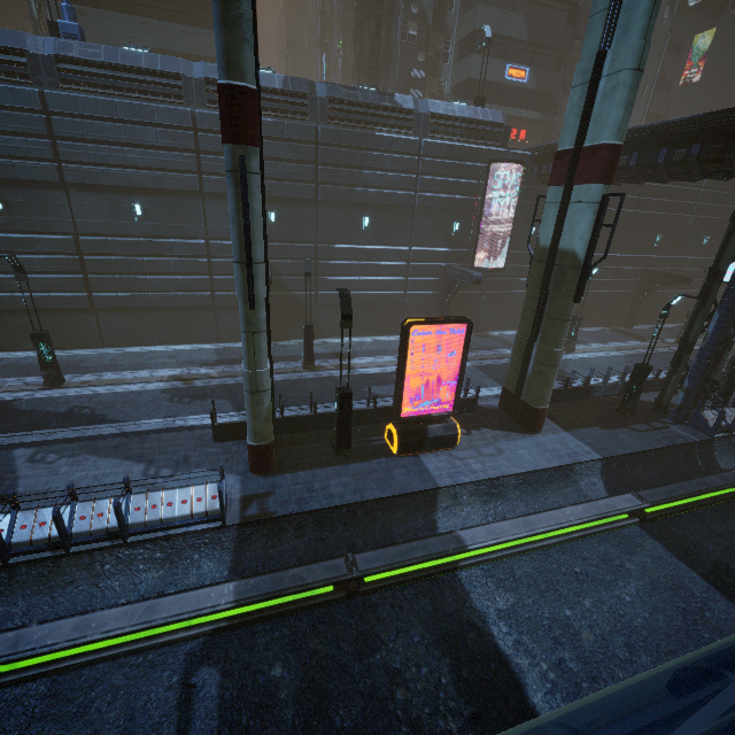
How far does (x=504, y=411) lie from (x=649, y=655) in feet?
29.6

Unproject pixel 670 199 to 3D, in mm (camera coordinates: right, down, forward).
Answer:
(23275, -12940, 28266)

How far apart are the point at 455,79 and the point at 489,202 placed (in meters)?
15.5

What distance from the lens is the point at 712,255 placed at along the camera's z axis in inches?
1259

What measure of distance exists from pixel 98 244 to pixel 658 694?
26069 millimetres

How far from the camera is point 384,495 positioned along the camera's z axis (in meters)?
11.2

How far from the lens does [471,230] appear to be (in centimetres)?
2414

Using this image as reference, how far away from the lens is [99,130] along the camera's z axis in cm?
1689

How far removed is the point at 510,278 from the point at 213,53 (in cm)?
2630

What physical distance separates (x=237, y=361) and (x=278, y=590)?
1364cm

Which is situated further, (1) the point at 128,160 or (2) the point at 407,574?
(1) the point at 128,160

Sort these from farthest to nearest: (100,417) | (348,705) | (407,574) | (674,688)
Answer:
(100,417) → (407,574) → (348,705) → (674,688)

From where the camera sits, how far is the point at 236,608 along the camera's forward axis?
8.33 metres

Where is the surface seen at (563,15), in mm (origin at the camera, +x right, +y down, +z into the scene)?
(15943, -28660, 29922)

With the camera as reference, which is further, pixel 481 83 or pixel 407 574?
pixel 481 83

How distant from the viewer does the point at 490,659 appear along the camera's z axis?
27.0 feet

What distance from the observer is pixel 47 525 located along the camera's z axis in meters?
8.93

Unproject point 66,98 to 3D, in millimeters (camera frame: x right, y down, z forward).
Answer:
(-13253, -11840, 16156)

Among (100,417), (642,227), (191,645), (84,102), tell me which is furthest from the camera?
(642,227)

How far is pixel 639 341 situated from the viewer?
27.9 m

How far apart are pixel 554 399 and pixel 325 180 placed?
54.6ft

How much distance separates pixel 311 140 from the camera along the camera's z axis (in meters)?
19.5

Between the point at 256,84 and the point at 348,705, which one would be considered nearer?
the point at 348,705
